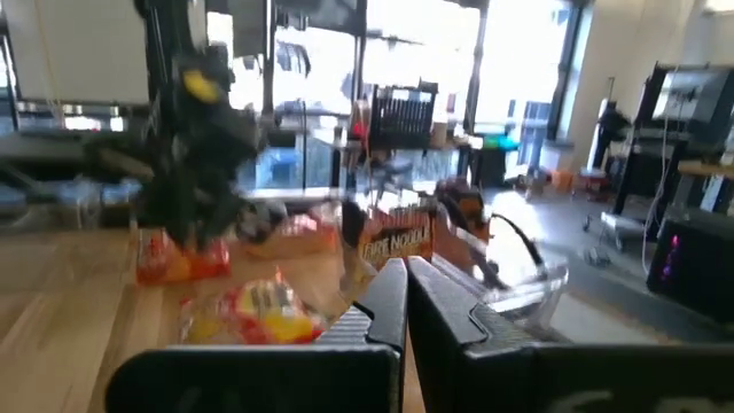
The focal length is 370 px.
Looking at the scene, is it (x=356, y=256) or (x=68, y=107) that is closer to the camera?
(x=356, y=256)

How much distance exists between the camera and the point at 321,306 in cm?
45.8

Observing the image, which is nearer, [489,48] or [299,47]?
[299,47]

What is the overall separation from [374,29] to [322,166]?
5.225ft

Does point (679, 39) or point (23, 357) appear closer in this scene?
point (23, 357)

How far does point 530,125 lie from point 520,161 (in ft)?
1.590

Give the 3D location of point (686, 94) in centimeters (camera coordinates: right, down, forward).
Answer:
(266.2, -96.7, 314.3)

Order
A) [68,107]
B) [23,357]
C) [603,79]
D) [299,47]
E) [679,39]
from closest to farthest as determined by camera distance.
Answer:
[23,357] → [68,107] → [299,47] → [679,39] → [603,79]

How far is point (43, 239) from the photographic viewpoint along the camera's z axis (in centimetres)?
56.5

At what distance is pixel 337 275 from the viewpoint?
1.774 ft

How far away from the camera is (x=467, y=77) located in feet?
14.570

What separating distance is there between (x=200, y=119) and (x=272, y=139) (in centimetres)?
68.3

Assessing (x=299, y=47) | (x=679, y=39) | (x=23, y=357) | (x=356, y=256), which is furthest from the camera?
(x=679, y=39)

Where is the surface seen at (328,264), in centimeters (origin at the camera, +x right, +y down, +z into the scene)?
(-7.2, 8.8, 57.5)

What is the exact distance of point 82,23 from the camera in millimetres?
2182

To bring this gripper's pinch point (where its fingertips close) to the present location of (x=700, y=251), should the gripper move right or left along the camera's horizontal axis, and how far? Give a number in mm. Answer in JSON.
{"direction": "right", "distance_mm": 2110}

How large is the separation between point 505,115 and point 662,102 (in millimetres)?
1734

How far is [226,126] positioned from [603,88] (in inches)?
216.40

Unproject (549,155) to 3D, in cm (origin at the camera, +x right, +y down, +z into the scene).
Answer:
(239.5, -71.5, 506.9)

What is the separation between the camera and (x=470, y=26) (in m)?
4.248

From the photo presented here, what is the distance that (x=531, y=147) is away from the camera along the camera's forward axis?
5.037 meters

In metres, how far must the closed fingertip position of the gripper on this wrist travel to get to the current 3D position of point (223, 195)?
0.298

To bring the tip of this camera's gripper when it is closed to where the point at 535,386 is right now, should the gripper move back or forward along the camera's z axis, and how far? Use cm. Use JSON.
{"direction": "back", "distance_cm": 7.2}

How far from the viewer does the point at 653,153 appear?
3.326 meters

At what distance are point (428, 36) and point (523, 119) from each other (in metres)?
1.731

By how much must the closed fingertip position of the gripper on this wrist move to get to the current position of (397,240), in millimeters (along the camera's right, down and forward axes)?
(19, 25, 390)

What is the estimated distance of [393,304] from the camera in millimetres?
73
